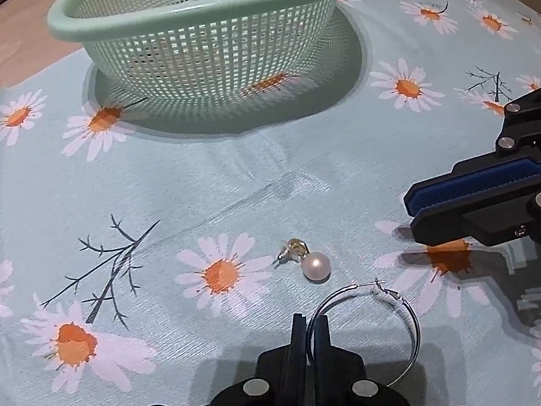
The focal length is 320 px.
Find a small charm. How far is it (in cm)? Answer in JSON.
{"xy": [314, 265], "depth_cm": 13.4}
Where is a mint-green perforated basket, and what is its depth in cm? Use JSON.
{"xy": [207, 15], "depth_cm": 9.8}
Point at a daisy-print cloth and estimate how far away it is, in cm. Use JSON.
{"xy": [115, 232], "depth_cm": 13.1}
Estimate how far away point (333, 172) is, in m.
0.16
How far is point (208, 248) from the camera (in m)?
0.13
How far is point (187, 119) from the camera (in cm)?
16.3
